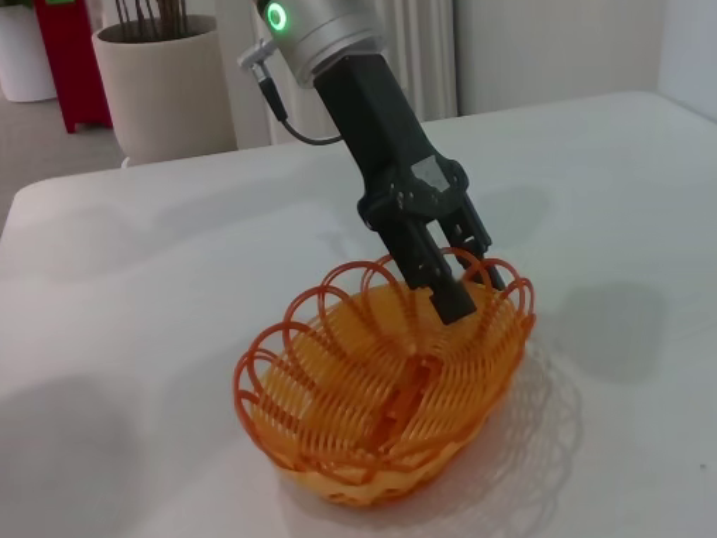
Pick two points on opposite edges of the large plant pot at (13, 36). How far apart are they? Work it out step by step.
Actual size ≈ 37.6 cm
Edge pixels: (4, 7), (31, 101)
Apparent size = √((31 − 4)² + (101 − 7)²) = 98 px
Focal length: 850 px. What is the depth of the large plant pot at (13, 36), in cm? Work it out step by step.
Distance from the camera = focal length × actual size ÷ apparent size = 850 × 37.6 ÷ 98 = 326.1 cm
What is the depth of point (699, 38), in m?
0.757
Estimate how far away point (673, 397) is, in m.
0.416
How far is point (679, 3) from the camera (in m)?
0.777
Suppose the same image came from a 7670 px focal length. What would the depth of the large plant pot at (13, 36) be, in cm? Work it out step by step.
Distance from the camera = focal length × actual size ÷ apparent size = 7670 × 37.6 ÷ 98 = 2942.8 cm
